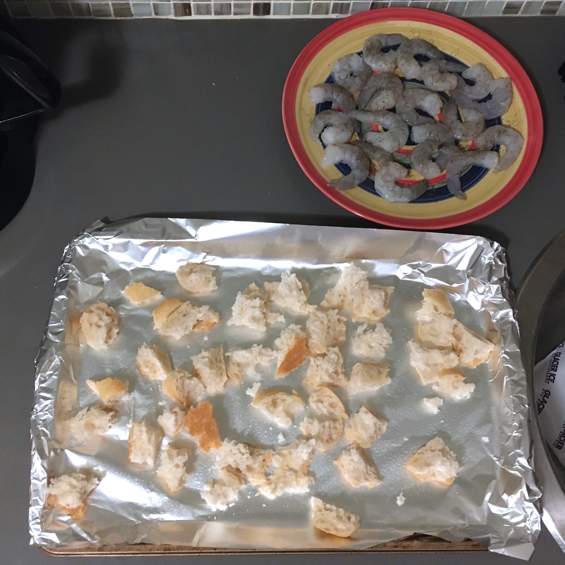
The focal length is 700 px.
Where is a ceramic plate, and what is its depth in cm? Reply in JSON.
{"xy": [454, 48], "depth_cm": 73.4}
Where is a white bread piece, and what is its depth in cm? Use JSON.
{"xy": [244, 460], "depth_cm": 61.9}
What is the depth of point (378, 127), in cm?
70.5
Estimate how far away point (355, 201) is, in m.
0.675
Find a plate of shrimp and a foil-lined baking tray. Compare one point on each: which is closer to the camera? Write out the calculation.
Plate of shrimp: at (411, 118), depth ≈ 70.1 cm
Foil-lined baking tray: at (282, 518), depth ≈ 60.9 cm
Compare the depths: 60.9 < 70.1
Closer: foil-lined baking tray
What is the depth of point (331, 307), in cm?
68.0
